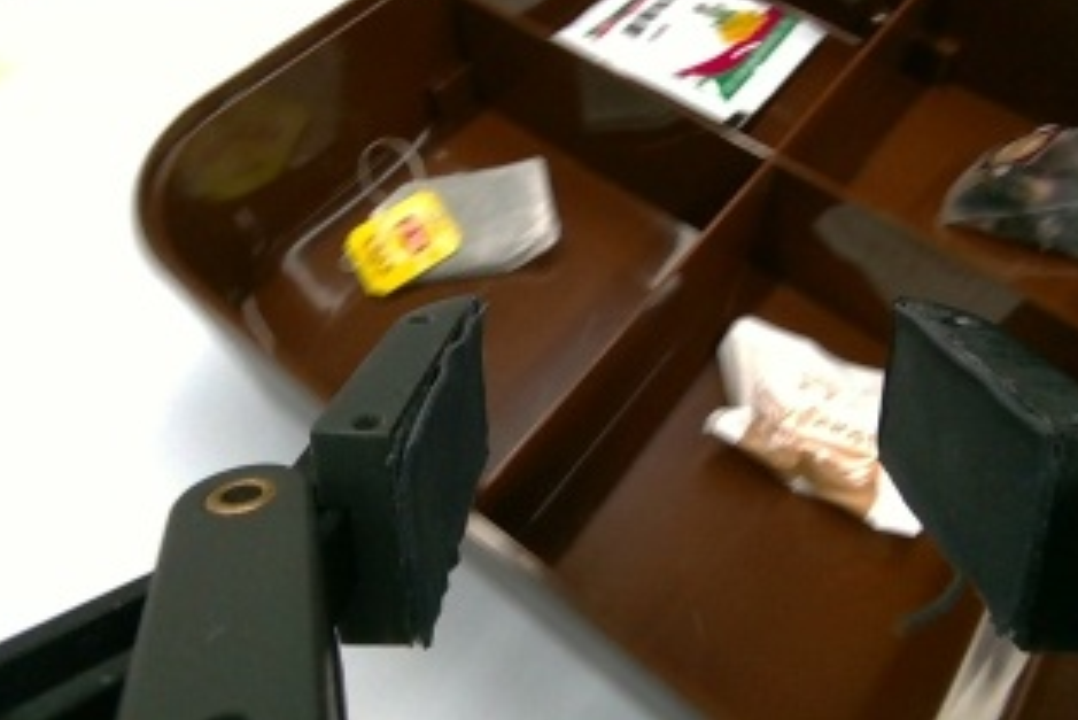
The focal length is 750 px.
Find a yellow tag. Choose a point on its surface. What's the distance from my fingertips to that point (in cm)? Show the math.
Where the fingertips would meet: at (683, 360), depth ≈ 11.4 cm
Yellow tag: at (404, 239), depth ≈ 23.8 cm
Forward = object depth - fingertip depth = 23.8 - 11.4 = 12.4 cm
Right of the fingertips ≈ -7.8 cm
Down from the fingertips ≈ -3.0 cm
Total distance = √(forward² + right² + down²) = √(12.4² + (-7.8)² + (-3.0)²) = 15.0 cm
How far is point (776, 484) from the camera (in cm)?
20.7
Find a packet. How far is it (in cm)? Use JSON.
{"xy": [800, 415], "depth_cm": 20.7}
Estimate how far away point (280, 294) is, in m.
0.233
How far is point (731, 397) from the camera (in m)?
0.217
